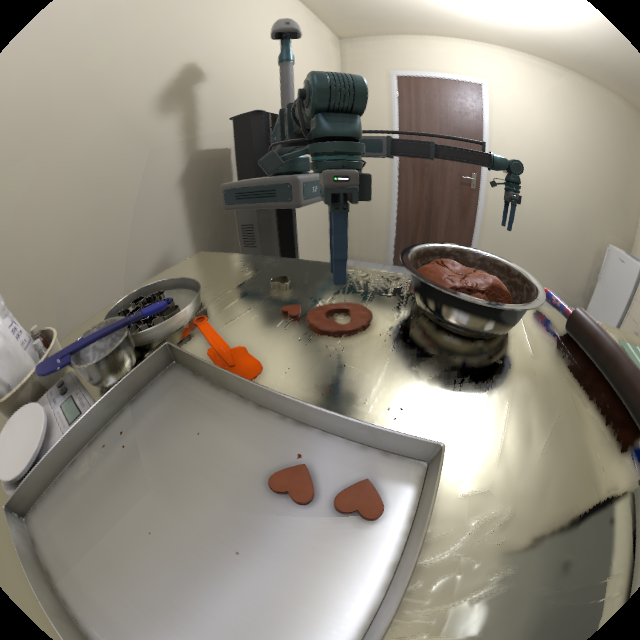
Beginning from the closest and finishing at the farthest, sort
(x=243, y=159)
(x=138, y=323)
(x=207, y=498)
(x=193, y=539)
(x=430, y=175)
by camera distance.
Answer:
(x=193, y=539) → (x=207, y=498) → (x=138, y=323) → (x=243, y=159) → (x=430, y=175)

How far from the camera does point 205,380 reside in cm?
29.1

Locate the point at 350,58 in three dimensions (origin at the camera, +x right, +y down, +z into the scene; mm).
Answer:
(292, -2505, 1453)

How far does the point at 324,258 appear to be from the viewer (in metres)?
2.190

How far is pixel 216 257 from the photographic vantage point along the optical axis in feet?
2.288

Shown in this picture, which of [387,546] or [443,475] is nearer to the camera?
[387,546]

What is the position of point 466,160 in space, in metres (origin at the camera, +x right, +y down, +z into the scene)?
(0.529, -0.575, 0.670)

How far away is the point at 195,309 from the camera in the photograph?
427 mm

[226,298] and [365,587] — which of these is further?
[226,298]

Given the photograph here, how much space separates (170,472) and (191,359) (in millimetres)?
145

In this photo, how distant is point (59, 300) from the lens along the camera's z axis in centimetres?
43.6

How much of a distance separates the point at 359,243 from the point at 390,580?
2685 millimetres

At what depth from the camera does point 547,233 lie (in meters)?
1.609

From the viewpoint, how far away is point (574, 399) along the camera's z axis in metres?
0.210

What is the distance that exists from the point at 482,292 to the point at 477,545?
0.357 meters

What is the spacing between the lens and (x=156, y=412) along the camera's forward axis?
24.4cm

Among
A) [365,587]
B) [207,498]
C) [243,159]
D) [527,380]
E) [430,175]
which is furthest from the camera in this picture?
[430,175]

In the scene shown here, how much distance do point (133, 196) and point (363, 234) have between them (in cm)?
223.7

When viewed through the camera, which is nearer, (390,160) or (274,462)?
(274,462)

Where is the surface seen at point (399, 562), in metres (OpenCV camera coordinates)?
(0.060, 0.183, 0.120)

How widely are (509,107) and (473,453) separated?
2687mm

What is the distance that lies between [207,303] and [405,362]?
37.6cm

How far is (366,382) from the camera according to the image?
287 millimetres
